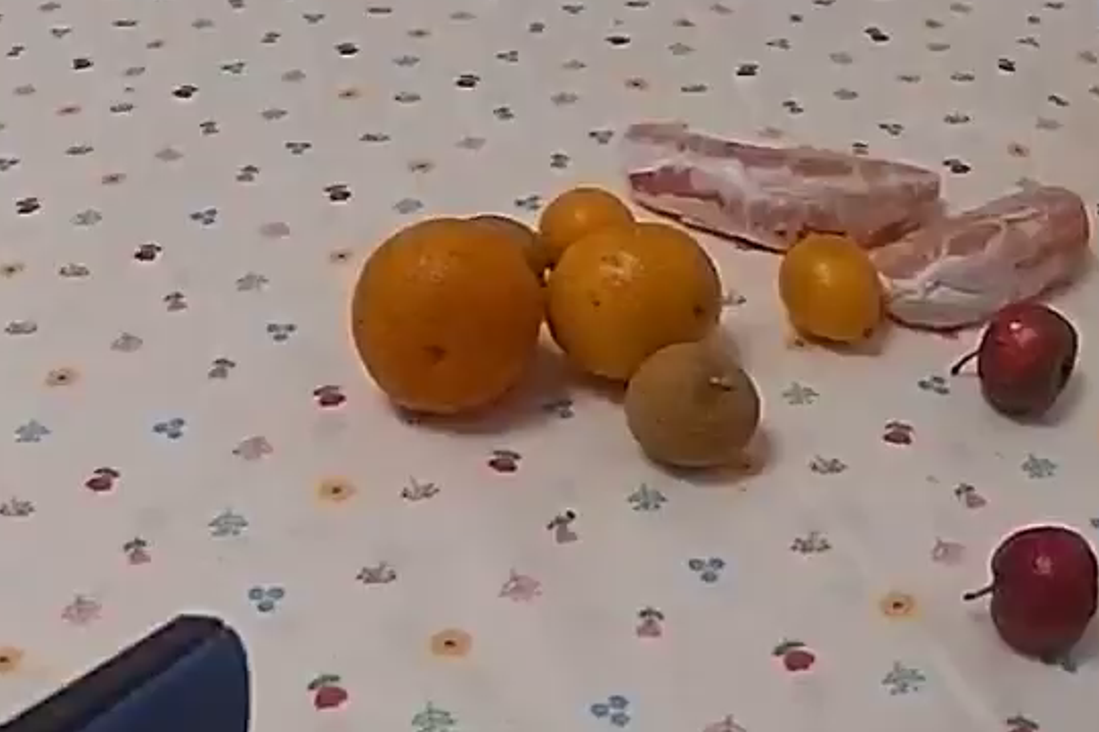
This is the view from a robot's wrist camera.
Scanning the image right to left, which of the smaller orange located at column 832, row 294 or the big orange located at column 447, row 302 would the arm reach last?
The big orange

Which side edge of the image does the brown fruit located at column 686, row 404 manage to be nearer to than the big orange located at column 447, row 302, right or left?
Right

